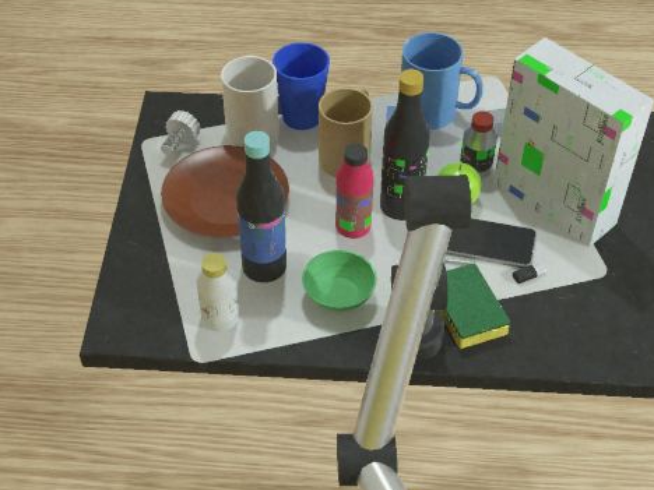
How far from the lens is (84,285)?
2.522 meters

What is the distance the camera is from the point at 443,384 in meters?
1.385

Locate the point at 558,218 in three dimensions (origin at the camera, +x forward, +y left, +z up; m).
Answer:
(1.522, -0.316, 0.036)

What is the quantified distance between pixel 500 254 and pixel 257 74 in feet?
1.455

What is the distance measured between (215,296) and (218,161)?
305mm

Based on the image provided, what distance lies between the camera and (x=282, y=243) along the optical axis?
56.27 inches

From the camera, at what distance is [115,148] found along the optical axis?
2820 mm

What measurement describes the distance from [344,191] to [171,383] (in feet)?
3.373

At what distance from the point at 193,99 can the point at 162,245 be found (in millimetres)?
298

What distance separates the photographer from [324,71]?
5.192 feet

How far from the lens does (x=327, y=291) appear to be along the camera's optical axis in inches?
57.07

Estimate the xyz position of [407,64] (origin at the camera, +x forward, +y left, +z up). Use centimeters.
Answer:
(159.3, -11.5, 25.8)

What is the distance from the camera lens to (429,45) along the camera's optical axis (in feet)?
5.401

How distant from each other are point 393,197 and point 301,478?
0.881 meters

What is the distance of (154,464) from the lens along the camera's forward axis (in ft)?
7.271

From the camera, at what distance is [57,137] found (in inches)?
112.08

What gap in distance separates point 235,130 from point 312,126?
122mm

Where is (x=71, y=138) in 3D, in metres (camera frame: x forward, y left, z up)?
(2.843, 0.657, 0.274)
